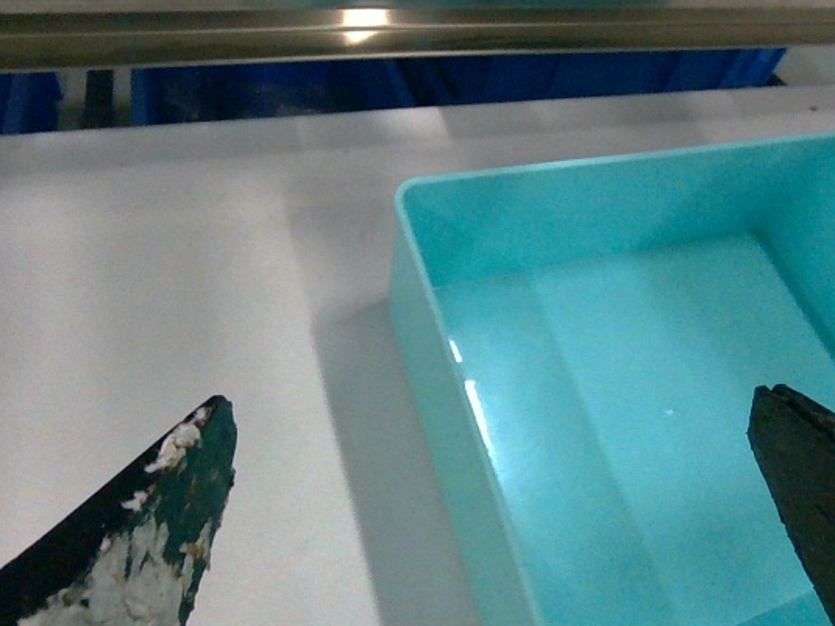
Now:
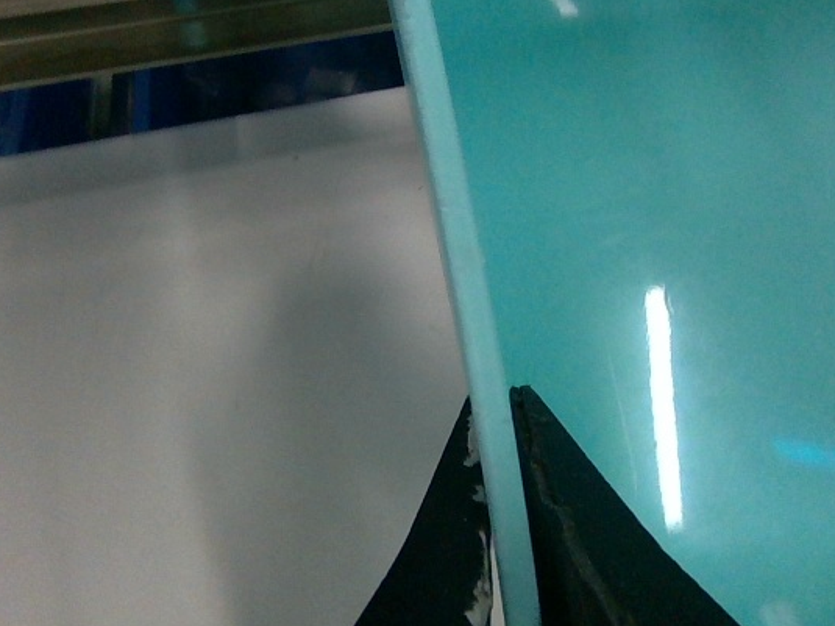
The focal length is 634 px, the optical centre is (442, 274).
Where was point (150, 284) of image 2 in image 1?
[230, 237]
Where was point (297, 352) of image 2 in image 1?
[353, 292]
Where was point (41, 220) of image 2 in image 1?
[134, 182]
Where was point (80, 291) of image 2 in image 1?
[171, 238]
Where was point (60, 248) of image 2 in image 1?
[151, 205]
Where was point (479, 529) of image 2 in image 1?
on the gripper
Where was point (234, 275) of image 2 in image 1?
[299, 234]
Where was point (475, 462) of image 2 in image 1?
on the gripper
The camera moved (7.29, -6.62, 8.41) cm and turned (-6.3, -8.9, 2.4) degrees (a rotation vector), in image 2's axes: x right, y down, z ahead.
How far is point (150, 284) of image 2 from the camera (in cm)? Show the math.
Match in image 1: (230, 237)
Lens distortion: small
Without the rotation = (230, 237) rotated by (6.3, 8.9, -2.4) degrees = (330, 176)
Disparity in x = 330 - 150 = 180 px
Pixels from centre = 330 - 442 = -112 px
Depth = (focal length * move right - pixels from centre * move ahead) / disparity = (634 * 7.29 - (-112) * 8.41) / 180 = (4621.86 - (-941.92)) / 180 = 5563.78 / 180 = 30.9 cm
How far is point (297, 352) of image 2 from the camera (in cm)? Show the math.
Match in image 1: (353, 292)
Lens distortion: small
Without the rotation = (353, 292) rotated by (6.3, 8.9, -2.4) degrees = (451, 224)
Disparity in x = 451 - 297 = 154 px
Pixels from centre = 451 - 442 = 9 px
Depth = (focal length * move right - pixels from centre * move ahead) / disparity = (634 * 7.29 - 9 * 8.41) / 154 = (4621.86 - 75.69) / 154 = 4546.17 / 154 = 29.5 cm
